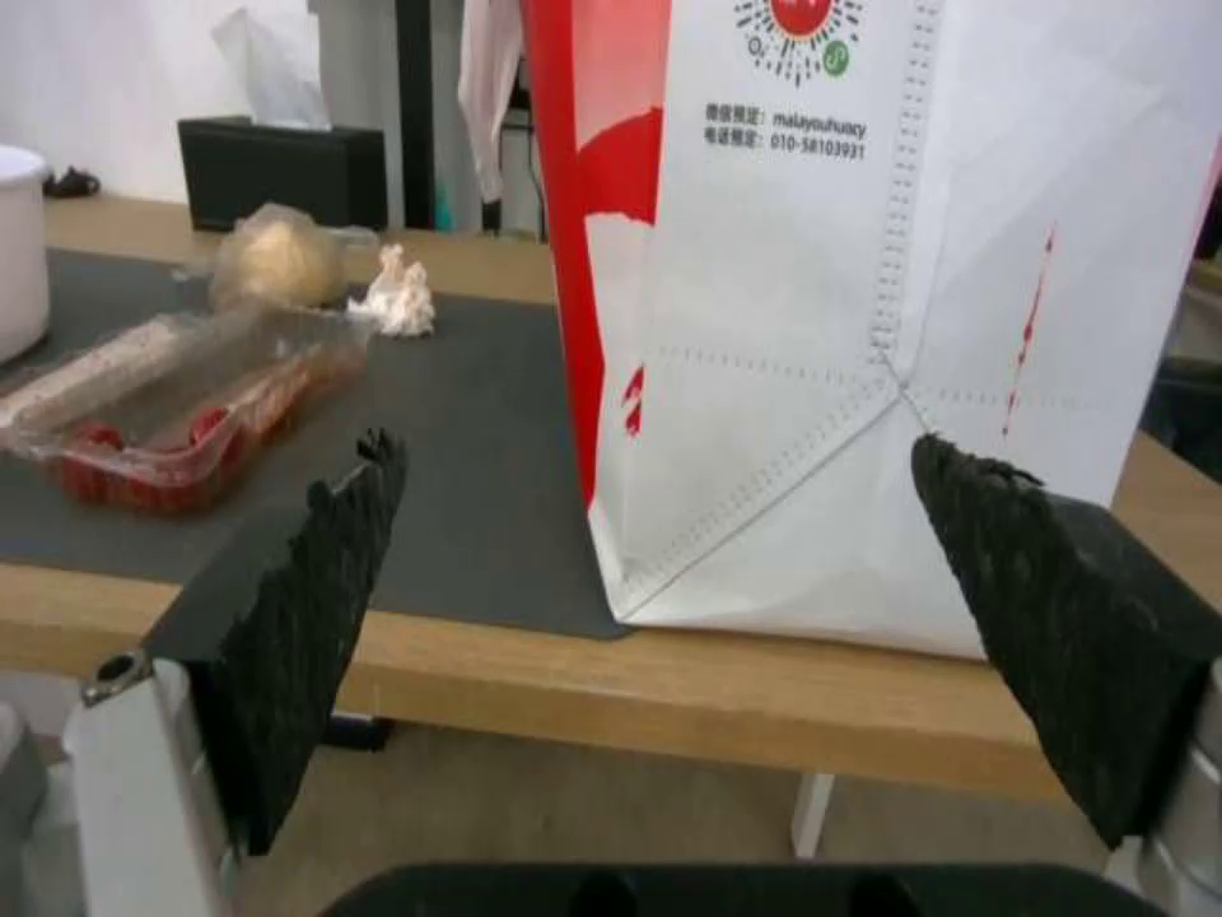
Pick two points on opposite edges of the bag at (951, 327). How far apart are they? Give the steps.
Physical size ≈ 24.0 cm
Edge pixels: (563, 327), (1166, 327)
Size in pixels = 1166 - 563 = 603 px
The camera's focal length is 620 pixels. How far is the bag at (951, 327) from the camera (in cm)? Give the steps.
Distance from the camera = focal length · physical size / size in pixels = 620 · 24.0 / 603 = 24.7 cm
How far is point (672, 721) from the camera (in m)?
0.253
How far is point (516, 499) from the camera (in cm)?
35.5
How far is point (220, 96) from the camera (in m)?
0.835
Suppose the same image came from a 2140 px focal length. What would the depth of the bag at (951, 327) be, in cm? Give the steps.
Distance from the camera = focal length · physical size / size in pixels = 2140 · 24.0 / 603 = 85.2 cm
